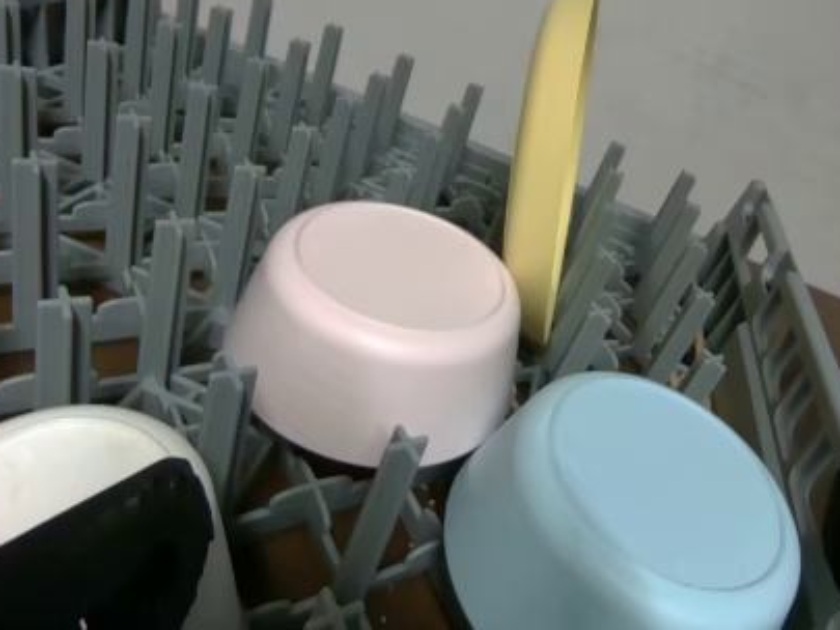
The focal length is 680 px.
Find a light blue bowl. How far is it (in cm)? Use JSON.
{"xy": [619, 517], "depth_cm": 19.2}
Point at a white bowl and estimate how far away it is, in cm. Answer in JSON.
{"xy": [374, 326], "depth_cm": 22.4}
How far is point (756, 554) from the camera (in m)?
0.199
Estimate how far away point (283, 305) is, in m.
0.226
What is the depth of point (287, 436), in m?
0.233
